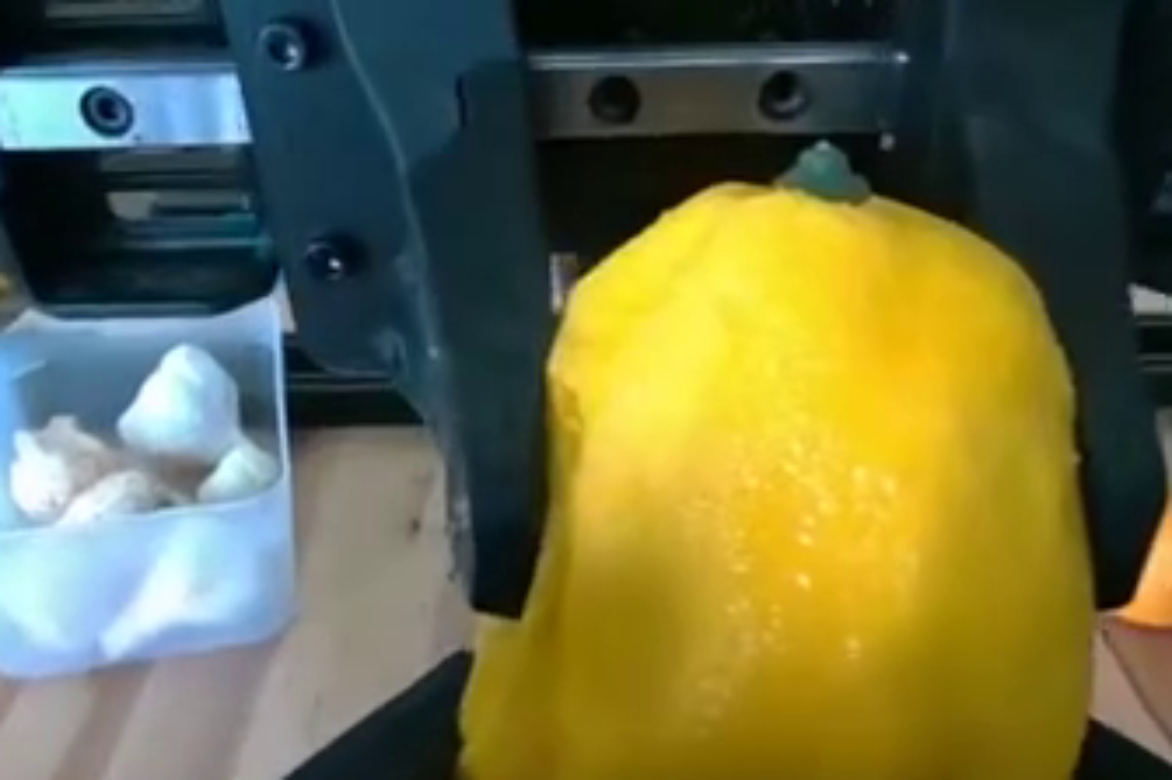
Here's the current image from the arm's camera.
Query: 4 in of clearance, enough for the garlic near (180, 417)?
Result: Yep
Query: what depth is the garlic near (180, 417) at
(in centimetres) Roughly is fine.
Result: 50
